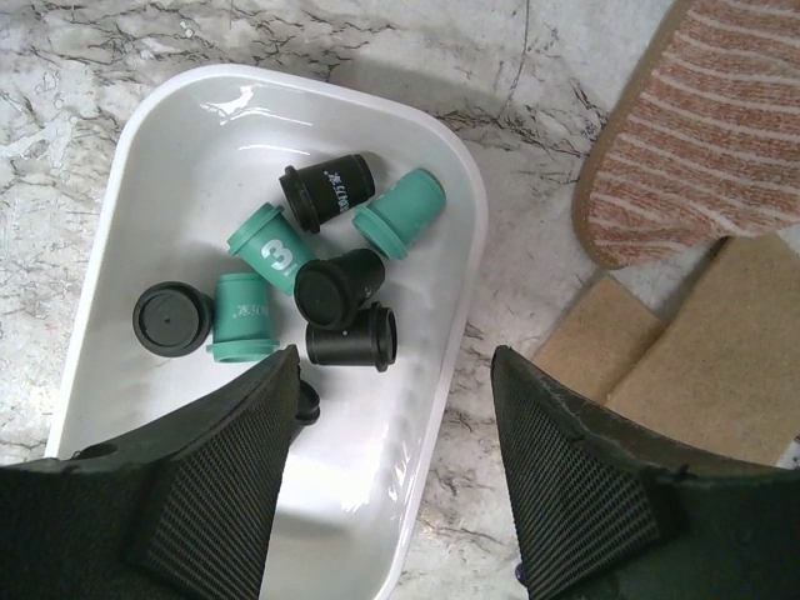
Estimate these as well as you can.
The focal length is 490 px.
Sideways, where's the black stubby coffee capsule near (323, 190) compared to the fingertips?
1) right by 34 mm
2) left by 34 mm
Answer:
2
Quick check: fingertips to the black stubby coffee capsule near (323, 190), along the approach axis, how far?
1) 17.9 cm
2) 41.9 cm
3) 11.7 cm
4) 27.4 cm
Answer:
3
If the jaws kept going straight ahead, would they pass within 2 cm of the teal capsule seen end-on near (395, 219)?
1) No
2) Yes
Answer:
1
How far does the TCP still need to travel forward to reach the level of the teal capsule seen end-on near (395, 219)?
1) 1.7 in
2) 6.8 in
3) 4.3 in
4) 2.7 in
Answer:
3
